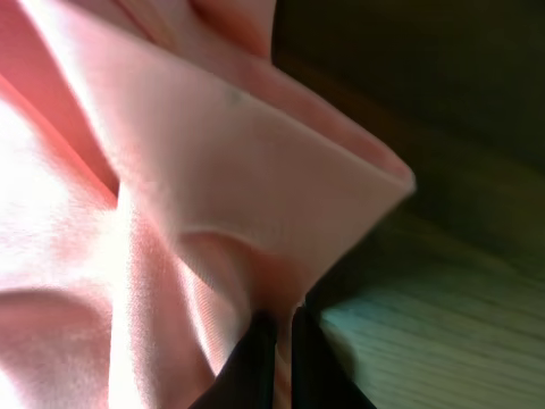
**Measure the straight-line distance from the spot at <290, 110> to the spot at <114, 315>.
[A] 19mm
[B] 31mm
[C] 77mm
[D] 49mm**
C

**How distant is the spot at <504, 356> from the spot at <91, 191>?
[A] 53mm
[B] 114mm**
B

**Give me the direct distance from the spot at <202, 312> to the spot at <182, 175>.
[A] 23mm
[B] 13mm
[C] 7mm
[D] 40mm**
D

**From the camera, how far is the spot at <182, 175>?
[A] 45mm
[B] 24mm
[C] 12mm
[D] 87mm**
D

